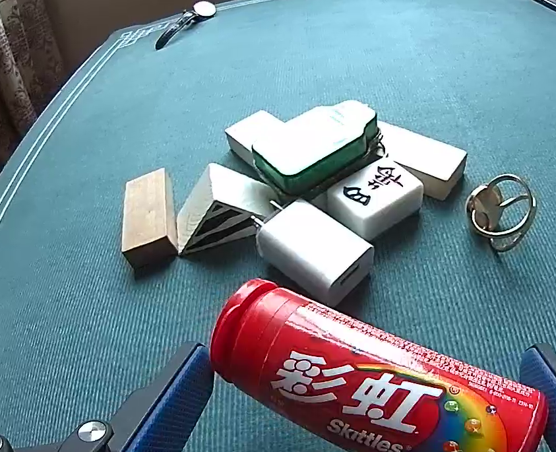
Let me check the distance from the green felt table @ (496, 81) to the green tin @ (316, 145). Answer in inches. 7.7
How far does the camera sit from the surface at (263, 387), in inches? 4.1
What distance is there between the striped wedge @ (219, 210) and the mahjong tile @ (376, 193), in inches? 2.9
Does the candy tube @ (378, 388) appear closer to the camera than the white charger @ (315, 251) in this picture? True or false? True
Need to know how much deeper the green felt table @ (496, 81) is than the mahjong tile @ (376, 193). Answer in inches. 3.7
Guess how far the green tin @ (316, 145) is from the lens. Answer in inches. 7.7
